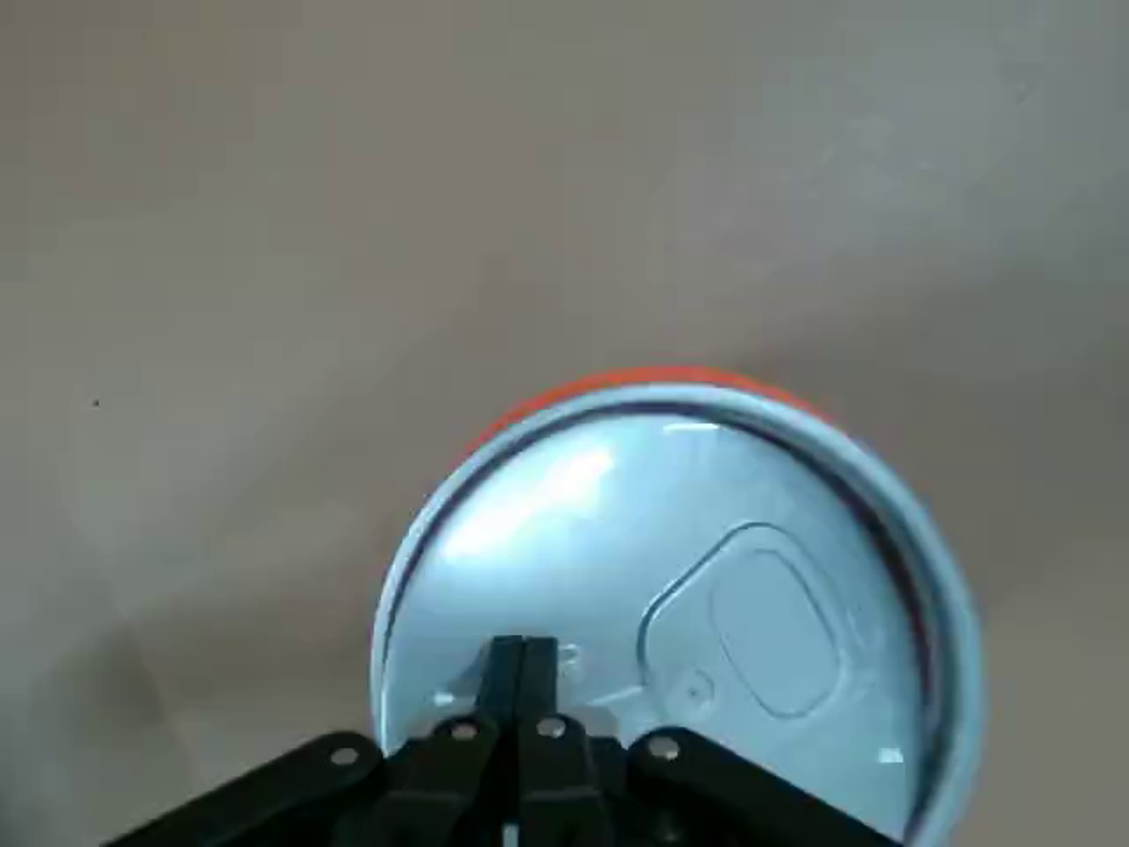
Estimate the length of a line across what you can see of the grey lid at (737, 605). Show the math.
True size ≈ 13.0 cm
Endpoints: (402, 547), (920, 637)
Size in pixels = √((920 - 402)² + (637 - 547)²) = 526 px
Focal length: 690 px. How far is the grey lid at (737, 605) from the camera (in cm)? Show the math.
Depth = focal length × true size / size in pixels = 690 × 13.0 / 526 = 17.1 cm
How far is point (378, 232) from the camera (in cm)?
39.6
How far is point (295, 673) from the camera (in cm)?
40.2
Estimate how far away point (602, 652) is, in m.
0.167
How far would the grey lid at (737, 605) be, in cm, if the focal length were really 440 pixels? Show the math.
Depth = focal length × true size / size in pixels = 440 × 13.0 / 526 = 10.9 cm
